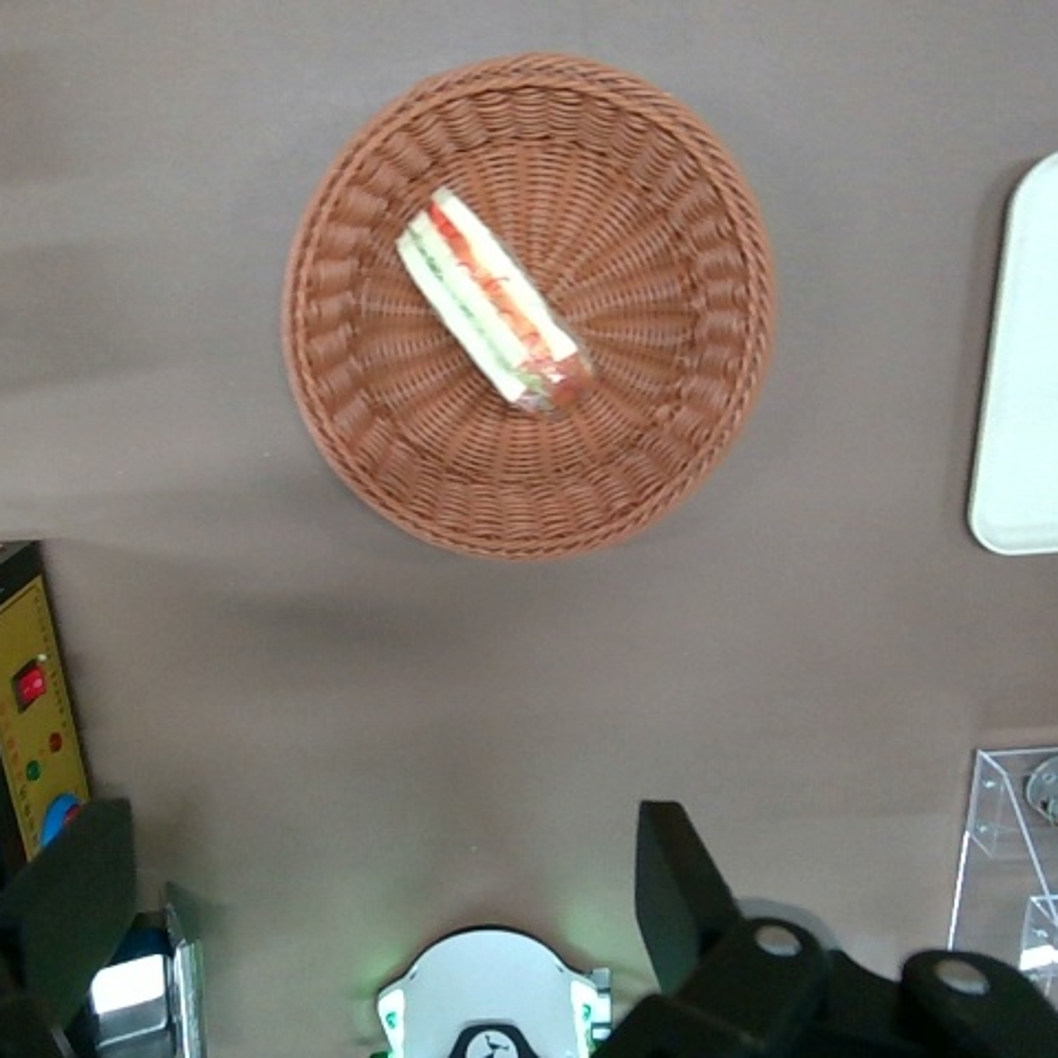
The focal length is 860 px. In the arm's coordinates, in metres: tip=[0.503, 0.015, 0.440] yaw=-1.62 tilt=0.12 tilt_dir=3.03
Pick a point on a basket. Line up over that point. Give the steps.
Basket: at (671, 417)
Where the gripper would land: (438, 436)
Error right in the image ≈ 0.154 m
Error up in the image ≈ 0.014 m
Image right, in the arm's axes = (cos(yaw), sin(yaw)) = (cos(-1.62), sin(-1.62)) = (-0.049, -0.999)
Image up, in the arm's axes = (-sin(yaw), cos(yaw)) = (0.999, -0.049)
Move = error right × image right + error up × image up = 0.154 × (-0.049, -0.999) + 0.014 × (0.999, -0.049) = (0.006, -0.155) m
Target = tip + move = (0.503, 0.015) + (0.006, -0.155) = (0.509, -0.140) m
Distance to move = √(0.006² + (-0.155)²) = 0.155 m
Lined up before the move (within 0.02 m)? 0.155 ≥ 0.02, so no
